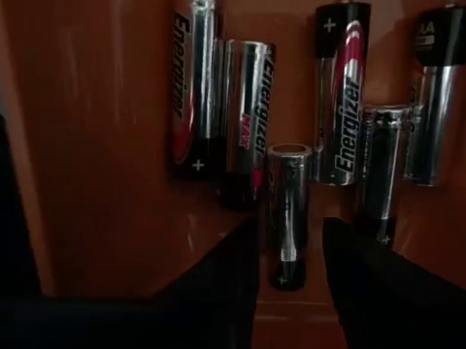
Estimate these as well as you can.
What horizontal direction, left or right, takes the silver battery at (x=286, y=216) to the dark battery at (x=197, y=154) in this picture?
left
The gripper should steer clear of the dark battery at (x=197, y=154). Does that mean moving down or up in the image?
down
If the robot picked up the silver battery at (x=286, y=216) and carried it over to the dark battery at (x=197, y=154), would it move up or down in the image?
up
